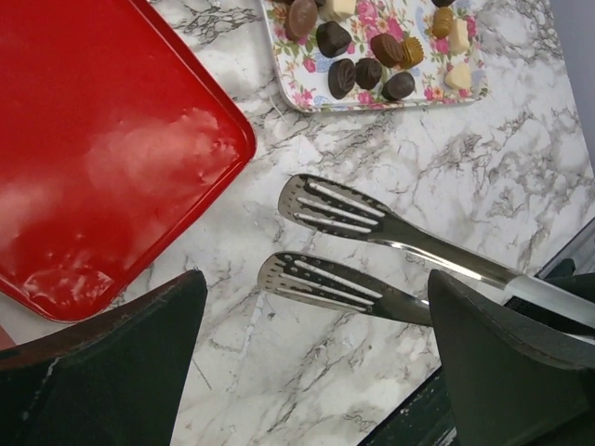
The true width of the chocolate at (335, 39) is 3.0 cm.
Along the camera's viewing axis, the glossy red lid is 25.3 cm out.
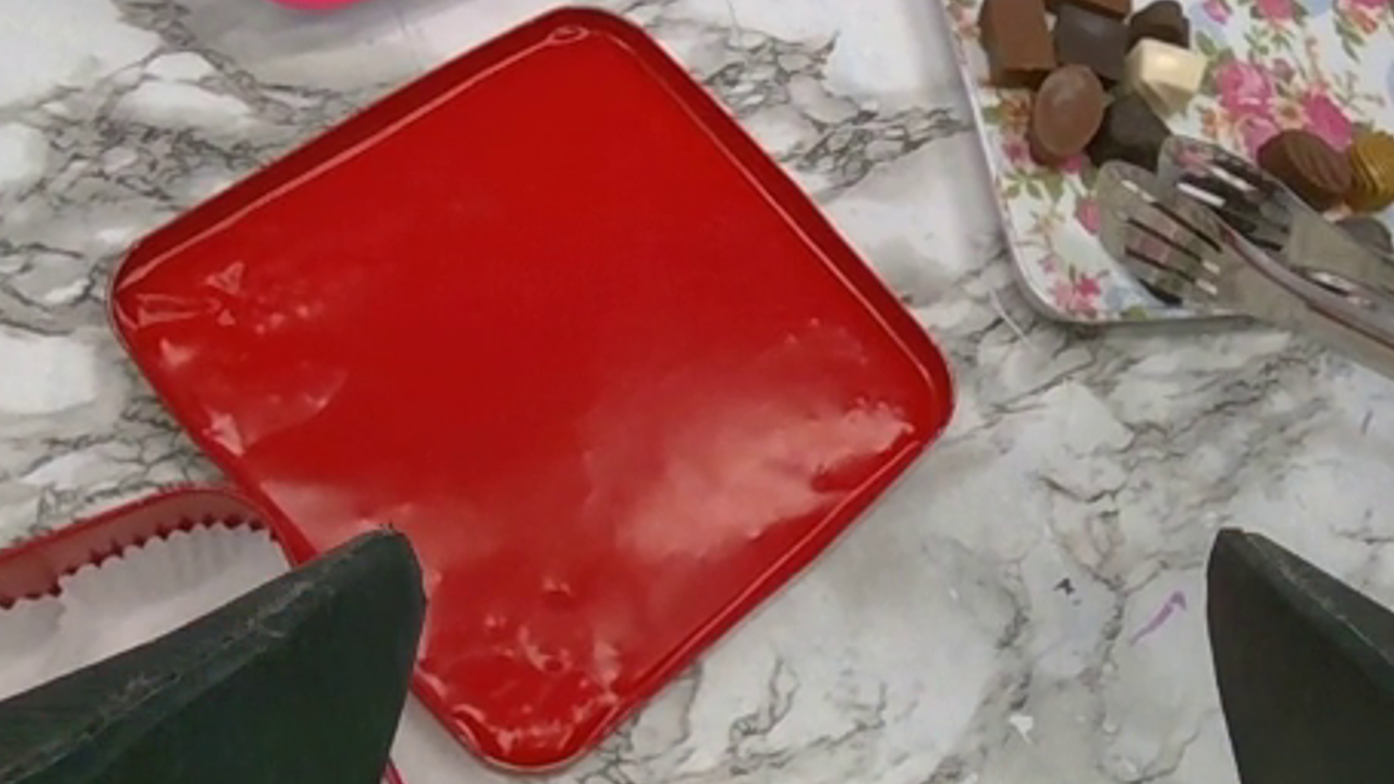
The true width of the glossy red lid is 18.6 cm.
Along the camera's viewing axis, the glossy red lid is 39.0 cm out.
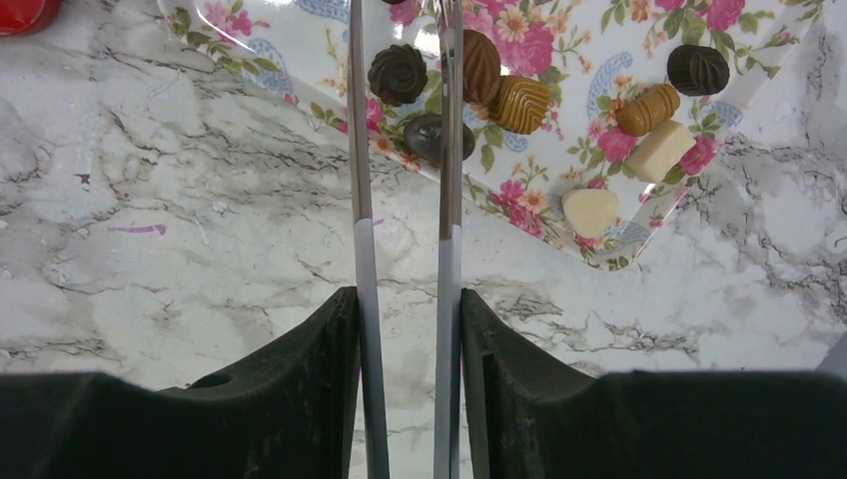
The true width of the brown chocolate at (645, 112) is 1.9 cm.
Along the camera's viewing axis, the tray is 23.4 cm out.
